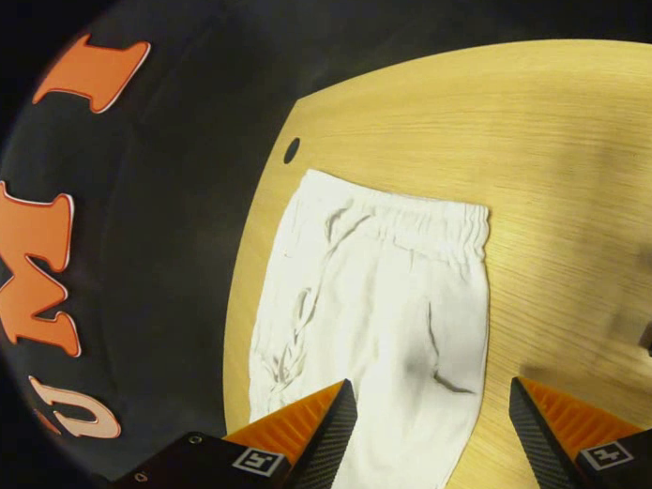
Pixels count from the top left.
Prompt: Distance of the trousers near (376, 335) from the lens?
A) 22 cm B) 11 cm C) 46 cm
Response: A

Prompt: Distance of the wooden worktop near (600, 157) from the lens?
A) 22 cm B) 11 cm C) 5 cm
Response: B

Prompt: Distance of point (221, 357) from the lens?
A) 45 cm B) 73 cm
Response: B

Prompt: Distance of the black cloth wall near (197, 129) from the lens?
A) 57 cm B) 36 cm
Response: A

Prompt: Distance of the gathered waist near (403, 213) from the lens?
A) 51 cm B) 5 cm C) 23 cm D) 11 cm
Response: C

